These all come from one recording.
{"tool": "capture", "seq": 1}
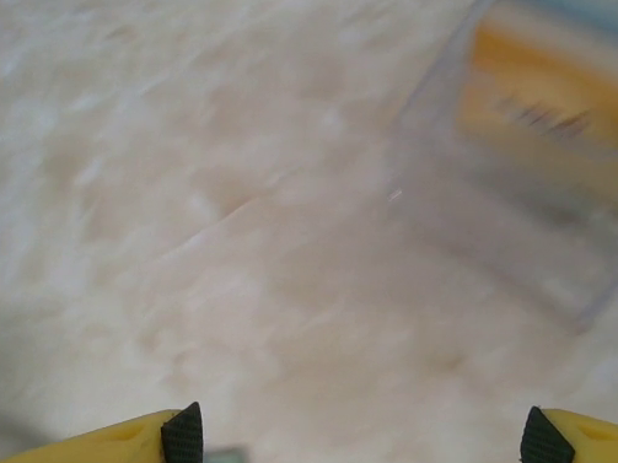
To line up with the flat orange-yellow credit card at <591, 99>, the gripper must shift right.
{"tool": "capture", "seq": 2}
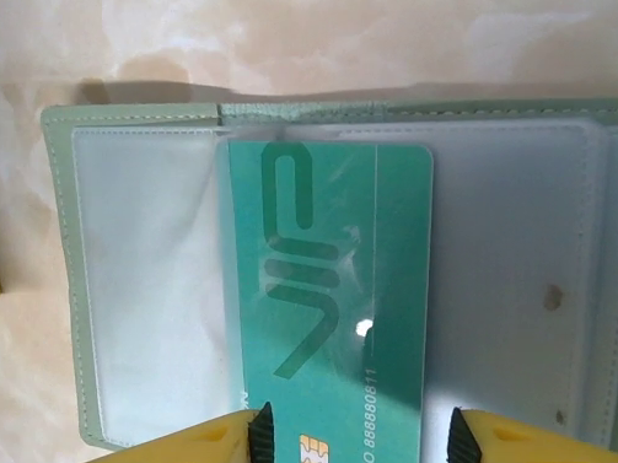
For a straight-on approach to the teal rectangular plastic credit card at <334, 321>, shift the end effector 0.2 inches left and 0.4 inches up.
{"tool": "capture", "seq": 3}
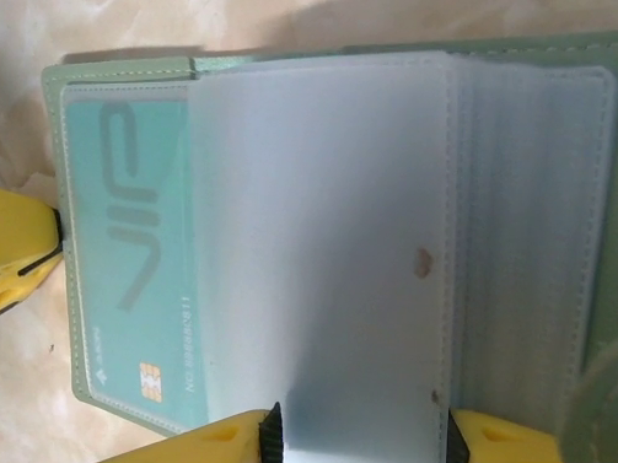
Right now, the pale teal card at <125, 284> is 3.2 inches from the gripper tips.
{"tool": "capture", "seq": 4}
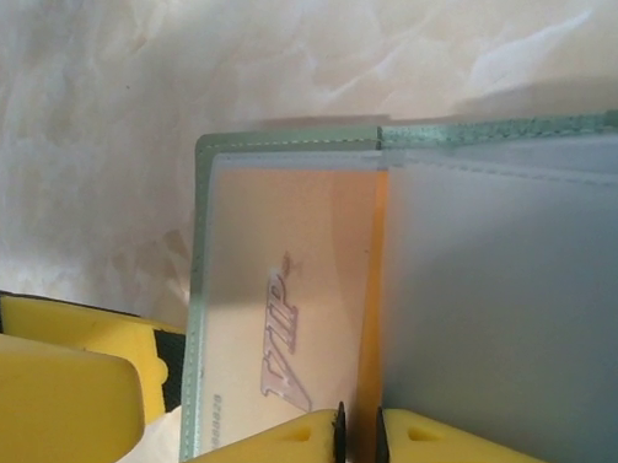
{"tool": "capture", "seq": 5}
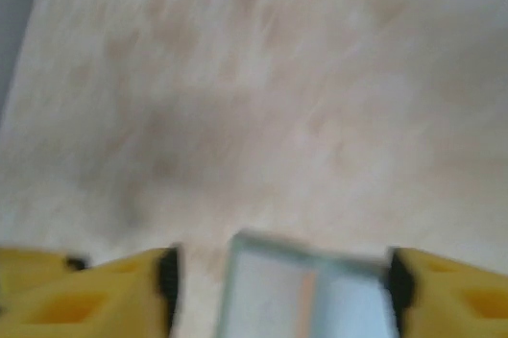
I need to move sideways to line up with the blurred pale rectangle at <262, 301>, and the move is 0.5 inches left.
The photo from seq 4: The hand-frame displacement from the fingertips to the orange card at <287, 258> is 0.7 inches left, 0.9 inches up and 1.2 inches forward.
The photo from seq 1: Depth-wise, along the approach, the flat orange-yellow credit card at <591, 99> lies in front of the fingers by 3.9 inches.
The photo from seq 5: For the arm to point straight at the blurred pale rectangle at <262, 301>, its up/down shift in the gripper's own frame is 5.2 inches down.
